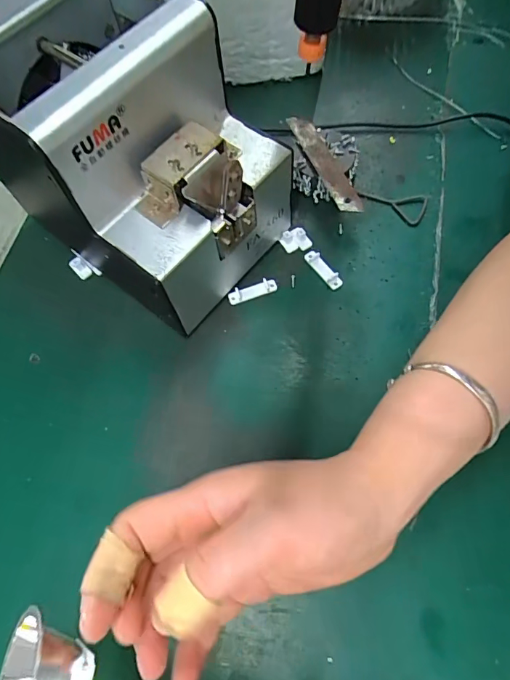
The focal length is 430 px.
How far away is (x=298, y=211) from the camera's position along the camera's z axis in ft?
1.188

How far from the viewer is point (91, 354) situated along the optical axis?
314 millimetres

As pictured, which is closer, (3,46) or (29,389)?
(3,46)

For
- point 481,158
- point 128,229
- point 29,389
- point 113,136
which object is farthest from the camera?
point 481,158

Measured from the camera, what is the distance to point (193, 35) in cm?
23.2

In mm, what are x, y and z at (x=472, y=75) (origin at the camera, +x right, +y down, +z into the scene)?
(207, -251, 412)

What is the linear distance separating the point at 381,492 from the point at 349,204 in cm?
21.4

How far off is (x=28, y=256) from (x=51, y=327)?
6.9 cm

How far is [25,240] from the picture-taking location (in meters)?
0.355

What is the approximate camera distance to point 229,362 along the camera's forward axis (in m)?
0.303

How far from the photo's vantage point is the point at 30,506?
0.907 feet

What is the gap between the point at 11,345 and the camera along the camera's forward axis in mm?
321

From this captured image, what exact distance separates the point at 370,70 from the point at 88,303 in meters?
0.331

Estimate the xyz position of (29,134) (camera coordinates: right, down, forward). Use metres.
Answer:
(-0.103, -0.094, 0.199)

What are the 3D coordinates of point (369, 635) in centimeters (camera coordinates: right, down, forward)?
(6.3, 16.2, 23.8)

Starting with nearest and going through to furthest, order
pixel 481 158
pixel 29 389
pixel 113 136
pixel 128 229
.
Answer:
pixel 113 136
pixel 128 229
pixel 29 389
pixel 481 158

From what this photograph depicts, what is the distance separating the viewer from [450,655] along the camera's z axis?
9.19 inches

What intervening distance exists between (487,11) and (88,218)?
1.443 feet

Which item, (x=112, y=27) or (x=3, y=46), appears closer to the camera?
(x=3, y=46)

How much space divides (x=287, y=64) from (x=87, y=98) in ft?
0.834

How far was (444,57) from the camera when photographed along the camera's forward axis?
401mm

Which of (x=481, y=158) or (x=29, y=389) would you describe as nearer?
(x=29, y=389)

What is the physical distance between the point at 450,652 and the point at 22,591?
244mm
